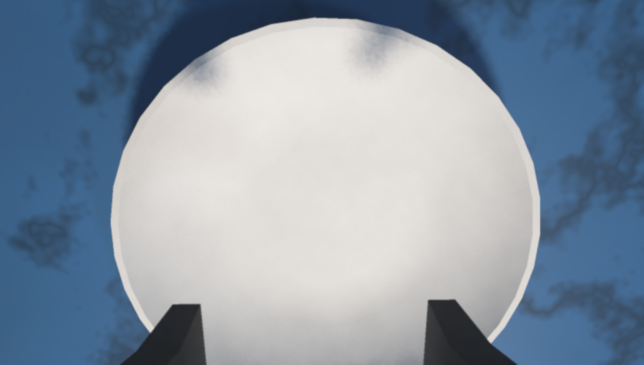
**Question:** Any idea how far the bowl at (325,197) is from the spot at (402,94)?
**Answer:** roughly 62 millimeters

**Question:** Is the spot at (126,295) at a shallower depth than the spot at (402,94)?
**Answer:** no

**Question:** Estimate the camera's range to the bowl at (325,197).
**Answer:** roughly 213 millimeters

